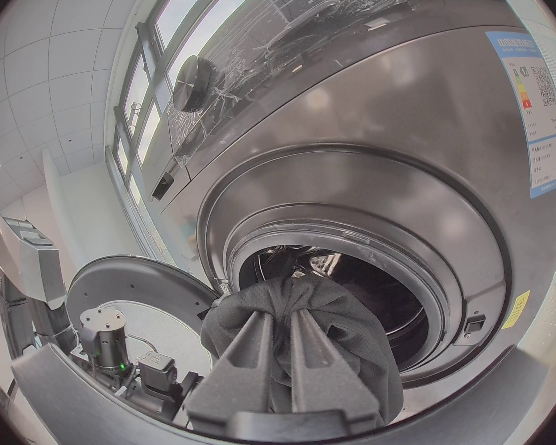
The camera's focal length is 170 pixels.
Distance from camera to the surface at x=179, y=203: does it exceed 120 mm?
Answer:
yep
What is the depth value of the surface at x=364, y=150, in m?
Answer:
0.097 m
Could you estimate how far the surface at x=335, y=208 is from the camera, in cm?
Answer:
13.3 cm
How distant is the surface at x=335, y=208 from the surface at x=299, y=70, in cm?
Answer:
10.6 cm
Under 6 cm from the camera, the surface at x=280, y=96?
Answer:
nope
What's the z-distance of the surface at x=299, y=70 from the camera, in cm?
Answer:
8.6 cm
